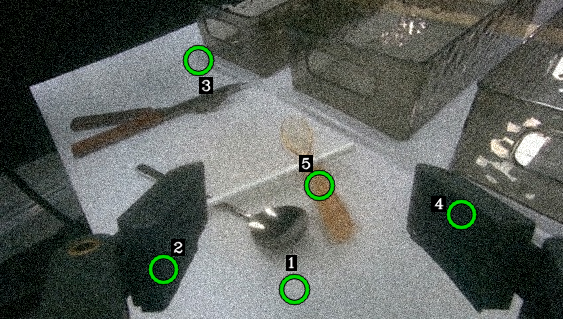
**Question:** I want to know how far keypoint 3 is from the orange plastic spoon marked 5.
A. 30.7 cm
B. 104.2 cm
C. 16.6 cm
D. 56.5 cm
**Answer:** A. 30.7 cm

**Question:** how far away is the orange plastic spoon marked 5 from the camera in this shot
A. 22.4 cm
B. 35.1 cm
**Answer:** A. 22.4 cm

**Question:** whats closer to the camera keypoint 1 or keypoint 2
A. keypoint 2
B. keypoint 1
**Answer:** A. keypoint 2

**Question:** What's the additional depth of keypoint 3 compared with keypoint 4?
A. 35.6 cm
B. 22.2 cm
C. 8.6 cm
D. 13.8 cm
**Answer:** A. 35.6 cm

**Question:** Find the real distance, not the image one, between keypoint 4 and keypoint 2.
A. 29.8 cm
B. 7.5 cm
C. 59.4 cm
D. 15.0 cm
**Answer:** B. 7.5 cm

